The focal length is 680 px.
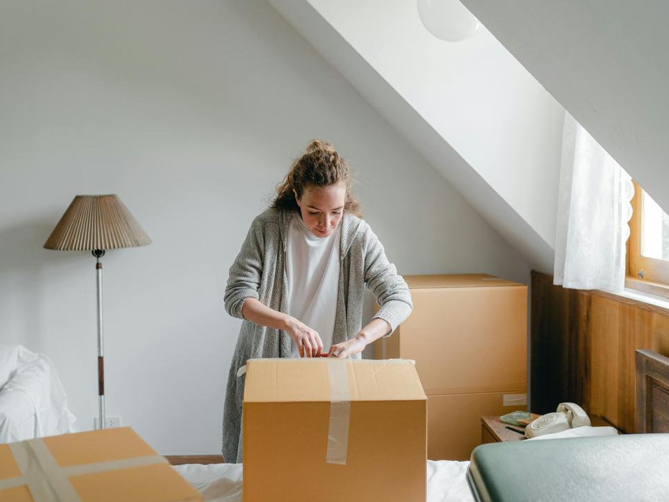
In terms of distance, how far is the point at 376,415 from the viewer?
3.79ft

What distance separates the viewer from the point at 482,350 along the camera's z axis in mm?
2686

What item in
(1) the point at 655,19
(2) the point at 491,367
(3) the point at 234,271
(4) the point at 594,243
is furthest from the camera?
(2) the point at 491,367

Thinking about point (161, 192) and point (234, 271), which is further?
point (161, 192)

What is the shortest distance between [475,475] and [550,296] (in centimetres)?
226

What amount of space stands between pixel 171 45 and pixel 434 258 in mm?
1486

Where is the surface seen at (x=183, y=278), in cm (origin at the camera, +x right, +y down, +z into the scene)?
(-67, 12, 300)

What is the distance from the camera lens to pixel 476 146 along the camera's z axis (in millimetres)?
2466

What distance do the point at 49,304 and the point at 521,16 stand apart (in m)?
2.44

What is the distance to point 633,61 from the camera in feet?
3.35

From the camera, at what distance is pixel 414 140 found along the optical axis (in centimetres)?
287

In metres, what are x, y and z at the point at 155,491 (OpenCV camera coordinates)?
(-0.23, 0.31, 0.87)

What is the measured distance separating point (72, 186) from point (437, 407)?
181 centimetres

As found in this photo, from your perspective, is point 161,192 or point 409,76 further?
point 161,192

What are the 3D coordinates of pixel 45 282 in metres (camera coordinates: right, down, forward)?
(-1.27, 0.14, 2.96)

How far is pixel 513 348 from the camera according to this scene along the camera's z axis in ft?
8.87

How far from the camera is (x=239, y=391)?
1890mm

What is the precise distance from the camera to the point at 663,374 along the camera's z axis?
72.9 inches

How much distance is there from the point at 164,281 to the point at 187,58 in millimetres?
980

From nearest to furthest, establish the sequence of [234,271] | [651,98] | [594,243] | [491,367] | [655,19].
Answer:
[655,19] < [651,98] < [234,271] < [594,243] < [491,367]

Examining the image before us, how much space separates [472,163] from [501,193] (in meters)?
0.16

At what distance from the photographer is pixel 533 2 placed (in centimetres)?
115

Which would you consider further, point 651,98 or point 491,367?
point 491,367
